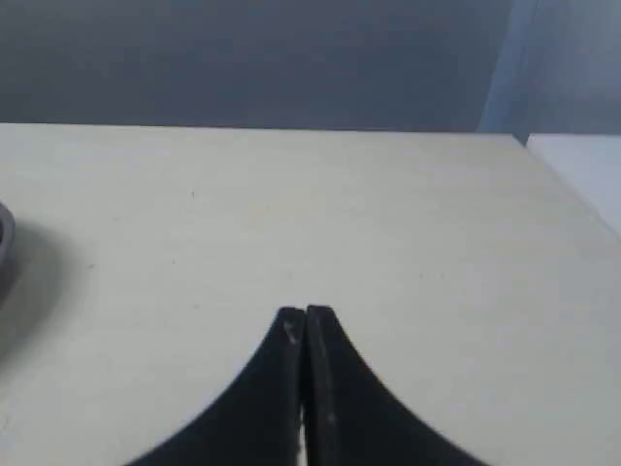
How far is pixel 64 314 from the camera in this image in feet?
1.213

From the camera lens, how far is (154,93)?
77.7cm

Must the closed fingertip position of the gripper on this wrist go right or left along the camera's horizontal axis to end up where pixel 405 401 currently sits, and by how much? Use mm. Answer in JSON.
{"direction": "right", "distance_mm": 65}

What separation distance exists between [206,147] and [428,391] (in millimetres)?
414

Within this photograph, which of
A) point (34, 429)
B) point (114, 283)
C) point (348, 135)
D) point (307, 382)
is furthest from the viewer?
point (348, 135)

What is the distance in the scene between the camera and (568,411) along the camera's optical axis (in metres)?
0.327

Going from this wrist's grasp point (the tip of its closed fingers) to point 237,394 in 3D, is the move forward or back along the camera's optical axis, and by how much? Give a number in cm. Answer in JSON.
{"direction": "back", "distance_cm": 4.3}

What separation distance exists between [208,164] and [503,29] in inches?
20.99

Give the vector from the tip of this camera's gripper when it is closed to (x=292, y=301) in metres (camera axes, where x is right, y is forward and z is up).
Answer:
(-0.013, 0.275, -0.040)

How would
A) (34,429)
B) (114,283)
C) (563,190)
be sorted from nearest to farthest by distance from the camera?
(34,429) < (114,283) < (563,190)

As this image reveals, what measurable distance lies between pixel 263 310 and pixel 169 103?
514mm

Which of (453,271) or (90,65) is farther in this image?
(90,65)

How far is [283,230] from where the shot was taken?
0.477 metres

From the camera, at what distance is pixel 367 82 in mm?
796

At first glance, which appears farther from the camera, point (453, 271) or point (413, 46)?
point (413, 46)

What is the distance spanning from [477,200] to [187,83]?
19.23 inches

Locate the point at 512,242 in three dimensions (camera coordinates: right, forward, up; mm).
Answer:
(205, 485, -28)

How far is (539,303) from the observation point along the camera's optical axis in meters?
0.413

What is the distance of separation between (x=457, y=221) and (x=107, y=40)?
58.2cm

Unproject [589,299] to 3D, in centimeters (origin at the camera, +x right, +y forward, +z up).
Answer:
(24.5, 42.2, -7.4)

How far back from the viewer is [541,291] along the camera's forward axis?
42.7 centimetres

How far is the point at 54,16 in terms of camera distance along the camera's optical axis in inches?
27.97

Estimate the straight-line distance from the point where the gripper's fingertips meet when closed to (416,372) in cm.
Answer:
25.2

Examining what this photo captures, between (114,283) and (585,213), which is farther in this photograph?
(585,213)

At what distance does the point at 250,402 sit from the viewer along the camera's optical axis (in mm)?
75

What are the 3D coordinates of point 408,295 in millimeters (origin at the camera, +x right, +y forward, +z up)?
(85, 411, -70)

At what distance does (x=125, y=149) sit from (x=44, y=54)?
0.905 ft
